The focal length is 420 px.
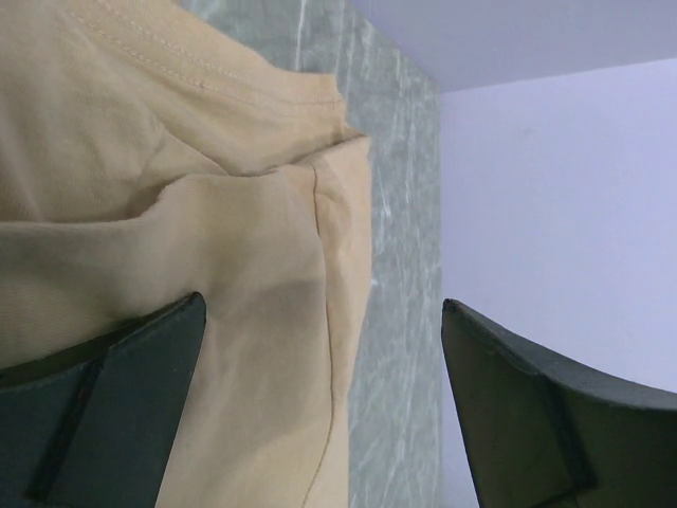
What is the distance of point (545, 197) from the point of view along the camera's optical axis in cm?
50.7

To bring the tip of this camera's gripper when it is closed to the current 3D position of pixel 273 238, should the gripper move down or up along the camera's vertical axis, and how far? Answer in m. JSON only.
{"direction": "up", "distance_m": 0.025}

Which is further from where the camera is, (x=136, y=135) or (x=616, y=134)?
(x=616, y=134)

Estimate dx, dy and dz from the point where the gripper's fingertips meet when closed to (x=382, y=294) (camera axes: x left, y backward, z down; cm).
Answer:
(-4.3, -19.4, 1.4)

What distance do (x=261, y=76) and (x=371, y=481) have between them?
1.008ft

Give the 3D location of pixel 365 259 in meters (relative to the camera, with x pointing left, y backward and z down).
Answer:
(-0.018, -0.268, 0.002)

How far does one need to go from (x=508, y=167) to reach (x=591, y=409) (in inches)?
20.15

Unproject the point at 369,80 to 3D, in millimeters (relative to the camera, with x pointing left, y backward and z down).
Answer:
(-24, -307, -130)

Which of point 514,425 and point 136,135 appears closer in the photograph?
point 514,425

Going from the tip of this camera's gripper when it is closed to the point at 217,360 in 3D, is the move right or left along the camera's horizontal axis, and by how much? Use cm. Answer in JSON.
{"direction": "left", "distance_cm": 3.8}

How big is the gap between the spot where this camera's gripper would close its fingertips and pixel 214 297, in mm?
39

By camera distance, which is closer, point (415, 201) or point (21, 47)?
point (21, 47)

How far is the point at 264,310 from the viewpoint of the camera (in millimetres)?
175

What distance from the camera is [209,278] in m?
0.149

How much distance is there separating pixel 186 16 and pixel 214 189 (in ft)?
0.207

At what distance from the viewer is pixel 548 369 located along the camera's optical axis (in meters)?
0.083

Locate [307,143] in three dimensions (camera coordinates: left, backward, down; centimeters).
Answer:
(1.6, -21.8, -6.0)

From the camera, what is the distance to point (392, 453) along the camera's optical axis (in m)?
0.380

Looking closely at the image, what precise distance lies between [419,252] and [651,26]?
11.18 inches

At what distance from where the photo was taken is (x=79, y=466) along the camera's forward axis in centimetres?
7.9

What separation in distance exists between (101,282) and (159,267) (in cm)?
1.8

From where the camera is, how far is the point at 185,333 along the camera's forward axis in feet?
0.434

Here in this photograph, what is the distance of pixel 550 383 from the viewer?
7.4 centimetres

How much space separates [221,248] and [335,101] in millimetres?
130

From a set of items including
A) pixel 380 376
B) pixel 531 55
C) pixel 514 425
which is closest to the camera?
pixel 514 425

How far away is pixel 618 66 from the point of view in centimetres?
45.5

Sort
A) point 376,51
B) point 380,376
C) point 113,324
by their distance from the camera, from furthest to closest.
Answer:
point 380,376
point 376,51
point 113,324
